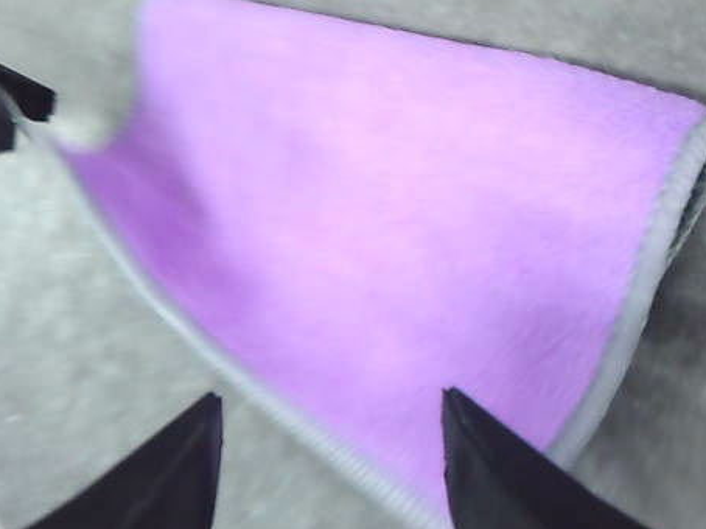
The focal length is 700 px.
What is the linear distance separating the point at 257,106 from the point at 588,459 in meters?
0.16

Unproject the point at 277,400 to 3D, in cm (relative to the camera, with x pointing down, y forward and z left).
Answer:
(4.3, 22.3, 2.4)

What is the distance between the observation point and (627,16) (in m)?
0.19

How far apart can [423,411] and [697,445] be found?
0.07m

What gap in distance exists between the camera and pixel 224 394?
0.25 m

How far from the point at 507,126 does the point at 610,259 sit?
46 millimetres

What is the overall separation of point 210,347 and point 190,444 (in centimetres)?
15.2

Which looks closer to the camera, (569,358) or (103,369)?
(569,358)

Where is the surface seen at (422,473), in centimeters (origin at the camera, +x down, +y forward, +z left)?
(5.3, 18.0, -1.7)

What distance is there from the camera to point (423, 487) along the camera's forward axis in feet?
0.58

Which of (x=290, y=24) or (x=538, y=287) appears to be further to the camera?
(x=290, y=24)

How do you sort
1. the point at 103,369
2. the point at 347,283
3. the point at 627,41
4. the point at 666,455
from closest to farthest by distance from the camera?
the point at 666,455
the point at 627,41
the point at 347,283
the point at 103,369

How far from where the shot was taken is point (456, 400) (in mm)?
121

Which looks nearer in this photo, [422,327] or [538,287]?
[538,287]

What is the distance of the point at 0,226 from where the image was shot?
374 millimetres

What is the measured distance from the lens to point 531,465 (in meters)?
0.10

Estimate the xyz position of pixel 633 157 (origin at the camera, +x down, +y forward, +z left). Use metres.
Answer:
(-0.025, 0.167, -0.066)

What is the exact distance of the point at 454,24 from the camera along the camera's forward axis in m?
0.23

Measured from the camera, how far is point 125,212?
27.6cm

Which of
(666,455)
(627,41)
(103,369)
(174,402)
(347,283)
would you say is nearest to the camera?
(666,455)

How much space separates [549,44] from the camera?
0.21 m

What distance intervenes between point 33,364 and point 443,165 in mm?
226

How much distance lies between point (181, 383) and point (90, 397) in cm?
5.5
